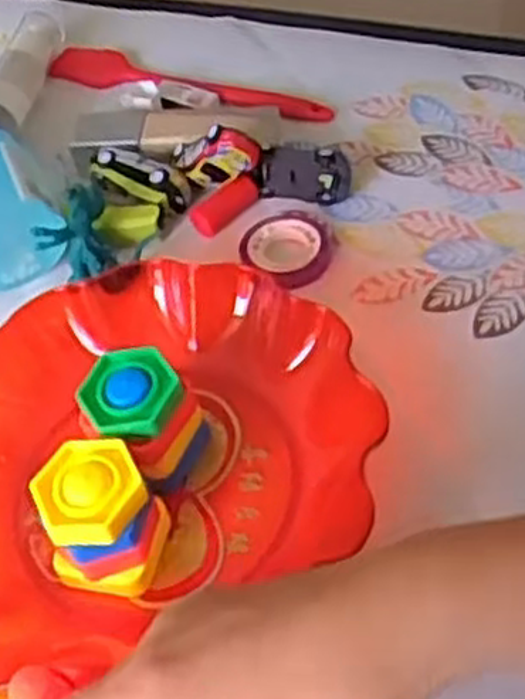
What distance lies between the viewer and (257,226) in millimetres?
555

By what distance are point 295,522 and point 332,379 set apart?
62mm

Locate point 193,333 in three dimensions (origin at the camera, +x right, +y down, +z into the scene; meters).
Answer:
(-0.034, -0.008, 0.497)

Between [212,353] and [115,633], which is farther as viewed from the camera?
[212,353]

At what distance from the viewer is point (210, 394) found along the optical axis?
1.621 feet

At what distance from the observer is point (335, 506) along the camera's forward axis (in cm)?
41.5

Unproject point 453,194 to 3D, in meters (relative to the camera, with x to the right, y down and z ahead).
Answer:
(0.107, -0.086, 0.550)

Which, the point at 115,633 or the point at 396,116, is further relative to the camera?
the point at 396,116

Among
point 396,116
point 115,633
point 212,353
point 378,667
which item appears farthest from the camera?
point 396,116

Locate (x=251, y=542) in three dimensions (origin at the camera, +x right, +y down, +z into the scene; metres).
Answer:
(-0.004, 0.083, 0.443)

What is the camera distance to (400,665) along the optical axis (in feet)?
0.92

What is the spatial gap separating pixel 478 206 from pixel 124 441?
0.790 ft

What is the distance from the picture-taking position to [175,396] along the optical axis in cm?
43.8

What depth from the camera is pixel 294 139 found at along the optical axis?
587 mm

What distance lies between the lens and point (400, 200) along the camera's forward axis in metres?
0.55

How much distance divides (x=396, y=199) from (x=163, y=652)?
0.33 m

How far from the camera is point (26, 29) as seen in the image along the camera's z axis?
0.65m

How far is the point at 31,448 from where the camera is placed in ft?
1.58

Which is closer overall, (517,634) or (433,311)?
(517,634)

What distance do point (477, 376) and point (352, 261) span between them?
0.10m

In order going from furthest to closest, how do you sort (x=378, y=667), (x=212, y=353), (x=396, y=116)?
(x=396, y=116) > (x=212, y=353) > (x=378, y=667)

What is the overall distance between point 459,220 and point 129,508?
0.24 m

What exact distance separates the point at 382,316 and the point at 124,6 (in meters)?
0.36
